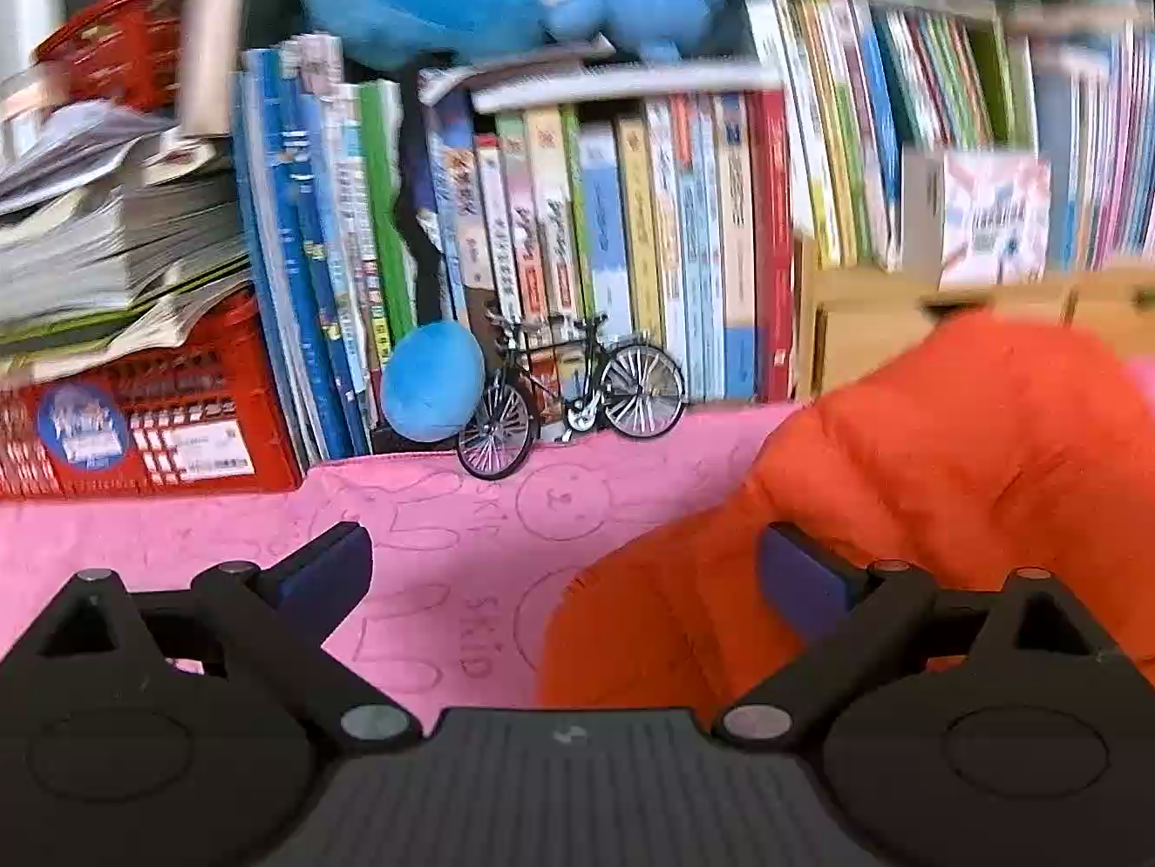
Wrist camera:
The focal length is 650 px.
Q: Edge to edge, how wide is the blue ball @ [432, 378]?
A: 2.4 inches
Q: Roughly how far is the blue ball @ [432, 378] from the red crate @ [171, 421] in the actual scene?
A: 8.0 inches
